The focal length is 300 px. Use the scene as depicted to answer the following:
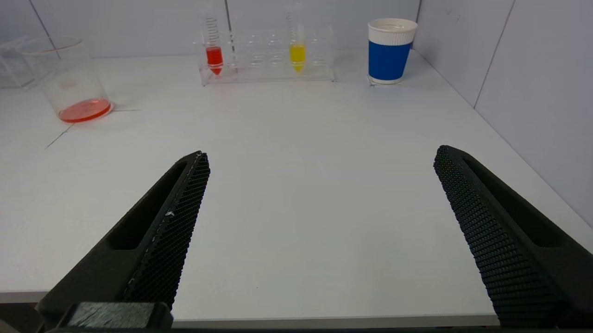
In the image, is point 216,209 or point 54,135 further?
point 54,135

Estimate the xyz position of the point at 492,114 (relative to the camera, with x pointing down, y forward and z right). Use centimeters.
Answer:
(-7.6, 40.0, 25.9)

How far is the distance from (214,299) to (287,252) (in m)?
0.067

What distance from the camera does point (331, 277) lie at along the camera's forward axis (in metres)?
0.236

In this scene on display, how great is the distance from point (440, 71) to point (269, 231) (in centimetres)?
45.6

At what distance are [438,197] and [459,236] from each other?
0.161 ft

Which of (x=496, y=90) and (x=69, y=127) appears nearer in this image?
(x=496, y=90)

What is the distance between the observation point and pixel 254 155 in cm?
36.6

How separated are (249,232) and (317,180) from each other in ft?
0.312

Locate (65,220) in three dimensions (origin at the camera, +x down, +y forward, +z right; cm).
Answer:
(4.9, 29.2, -22.8)

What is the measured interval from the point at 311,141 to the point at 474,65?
10.61 inches

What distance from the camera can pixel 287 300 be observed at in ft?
0.727

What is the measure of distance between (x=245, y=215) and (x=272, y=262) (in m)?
0.062

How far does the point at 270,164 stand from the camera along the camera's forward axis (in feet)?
1.153

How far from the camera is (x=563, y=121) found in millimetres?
291

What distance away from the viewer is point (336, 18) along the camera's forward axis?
633 millimetres

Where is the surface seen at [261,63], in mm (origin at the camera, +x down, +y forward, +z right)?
(-193, 542, -67)

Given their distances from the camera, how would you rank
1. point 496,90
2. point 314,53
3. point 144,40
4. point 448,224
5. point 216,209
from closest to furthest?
point 448,224 < point 216,209 < point 496,90 < point 314,53 < point 144,40

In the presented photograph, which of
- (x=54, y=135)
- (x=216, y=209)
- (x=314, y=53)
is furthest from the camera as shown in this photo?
(x=314, y=53)

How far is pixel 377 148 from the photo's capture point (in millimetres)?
370

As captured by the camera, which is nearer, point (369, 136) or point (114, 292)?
point (114, 292)

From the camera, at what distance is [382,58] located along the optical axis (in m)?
0.488

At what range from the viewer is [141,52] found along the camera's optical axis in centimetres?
67.8
